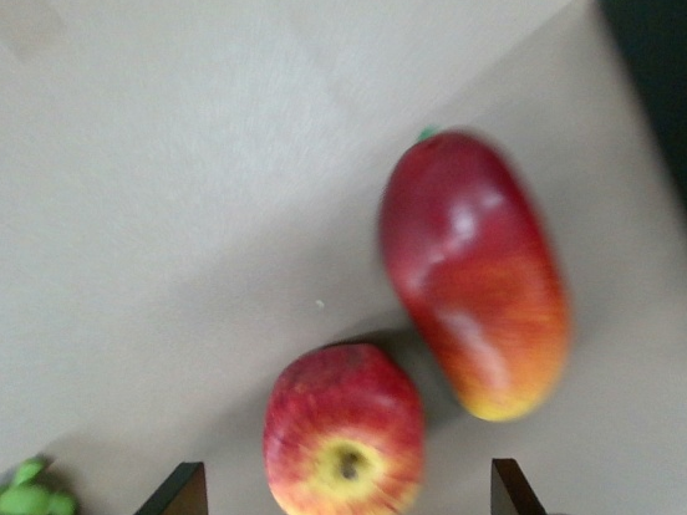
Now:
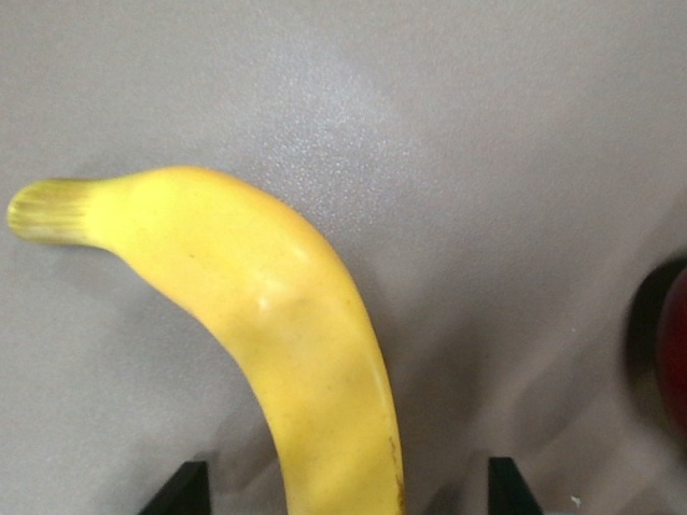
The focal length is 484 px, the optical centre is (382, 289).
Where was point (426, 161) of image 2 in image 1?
[267, 11]
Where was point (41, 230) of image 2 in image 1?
out of view
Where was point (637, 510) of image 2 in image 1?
[360, 323]
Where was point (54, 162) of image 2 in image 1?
out of view
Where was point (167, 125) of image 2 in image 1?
out of view
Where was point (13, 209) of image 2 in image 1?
out of view
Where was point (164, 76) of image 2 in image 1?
out of view
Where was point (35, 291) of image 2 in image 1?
out of view
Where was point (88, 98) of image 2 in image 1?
out of view
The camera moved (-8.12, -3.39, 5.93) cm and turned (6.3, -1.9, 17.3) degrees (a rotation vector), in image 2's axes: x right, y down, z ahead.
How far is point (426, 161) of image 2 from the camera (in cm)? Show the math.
In image 1: (267, 11)
Lens distortion: small
With the camera's turn undone = (267, 11) rotated by (-6.3, 1.9, -17.3) degrees = (224, 120)
Disparity in x = 224 - 426 = -202 px
Pixels from centre = 224 - 382 = -158 px
Depth = (focal length · move right - pixels from centre · move ahead) / disparity = (484 · (-8.12) - (-158) · 5.93) / (-202) = (-3930.08 - (-936.94)) / (-202) = -2993.14 / (-202) = 14.8 cm
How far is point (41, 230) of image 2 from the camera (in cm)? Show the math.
In image 1: out of view, so can't triangulate
Depth by eye ≈ 12.7 cm
